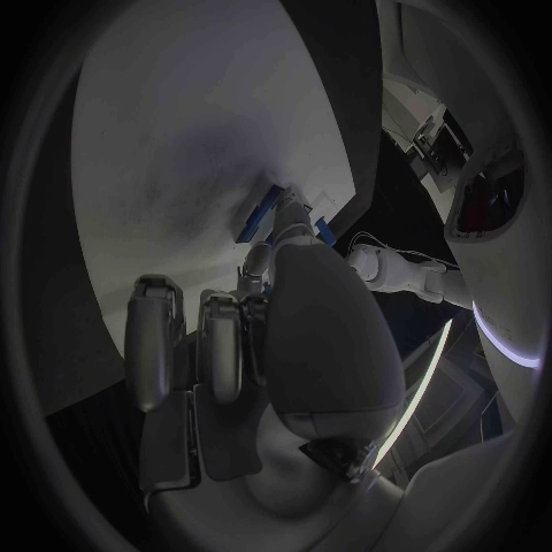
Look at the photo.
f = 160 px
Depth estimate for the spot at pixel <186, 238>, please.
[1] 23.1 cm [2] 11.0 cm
[2] 11.0 cm
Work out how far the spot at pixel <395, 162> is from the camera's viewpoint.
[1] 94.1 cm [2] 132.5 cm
[1] 94.1 cm
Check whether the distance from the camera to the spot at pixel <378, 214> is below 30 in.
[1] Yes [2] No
[2] No
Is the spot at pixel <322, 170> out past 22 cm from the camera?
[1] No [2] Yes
[1] No
